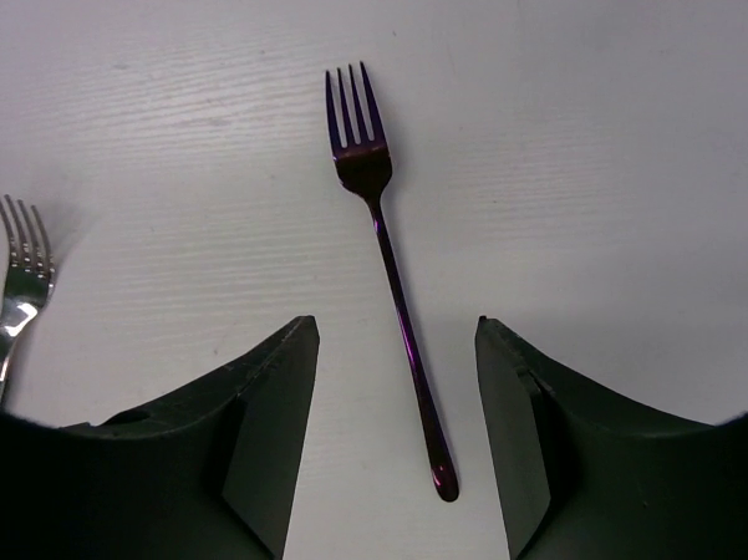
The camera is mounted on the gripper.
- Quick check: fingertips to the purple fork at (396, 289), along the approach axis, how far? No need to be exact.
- About 0.06 meters.
